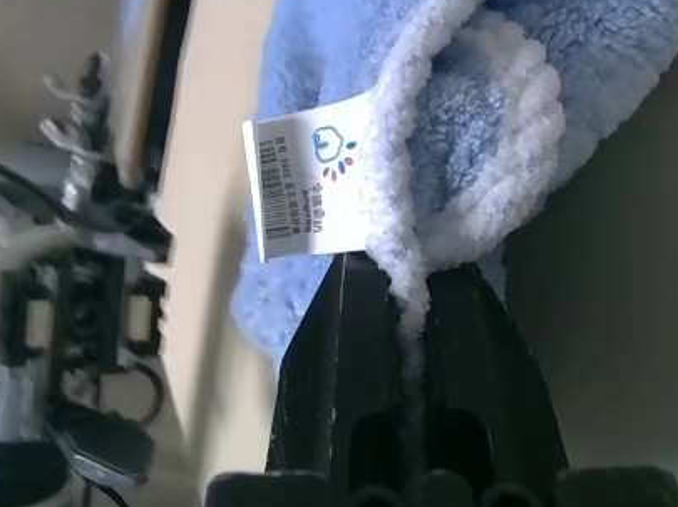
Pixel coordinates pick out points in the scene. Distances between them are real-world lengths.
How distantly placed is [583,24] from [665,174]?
0.034m

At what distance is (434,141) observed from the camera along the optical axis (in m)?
0.107

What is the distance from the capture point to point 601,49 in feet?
0.352

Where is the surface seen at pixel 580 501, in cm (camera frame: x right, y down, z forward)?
(2.3, 2.4, 6.6)

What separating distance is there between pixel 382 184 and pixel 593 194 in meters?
0.058

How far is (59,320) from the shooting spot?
1.005ft

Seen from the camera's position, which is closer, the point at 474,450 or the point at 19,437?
the point at 474,450

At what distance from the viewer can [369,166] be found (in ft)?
0.345

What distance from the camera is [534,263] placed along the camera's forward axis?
15.3 cm

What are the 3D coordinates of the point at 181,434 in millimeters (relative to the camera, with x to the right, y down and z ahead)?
(-108, 124, 463)

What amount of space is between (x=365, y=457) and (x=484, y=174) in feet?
0.157

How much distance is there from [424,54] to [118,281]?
0.243 meters

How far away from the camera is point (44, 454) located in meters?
0.396

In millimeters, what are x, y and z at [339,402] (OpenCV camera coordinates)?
(0, 18, 83)

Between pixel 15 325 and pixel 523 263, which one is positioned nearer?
pixel 523 263

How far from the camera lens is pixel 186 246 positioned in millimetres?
552

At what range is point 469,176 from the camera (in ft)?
0.345

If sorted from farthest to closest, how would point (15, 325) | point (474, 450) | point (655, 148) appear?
point (15, 325) → point (655, 148) → point (474, 450)

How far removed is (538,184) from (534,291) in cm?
5.5

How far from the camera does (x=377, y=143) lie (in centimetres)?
10.4

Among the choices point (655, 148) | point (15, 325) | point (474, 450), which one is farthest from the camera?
point (15, 325)

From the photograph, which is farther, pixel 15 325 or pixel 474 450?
pixel 15 325
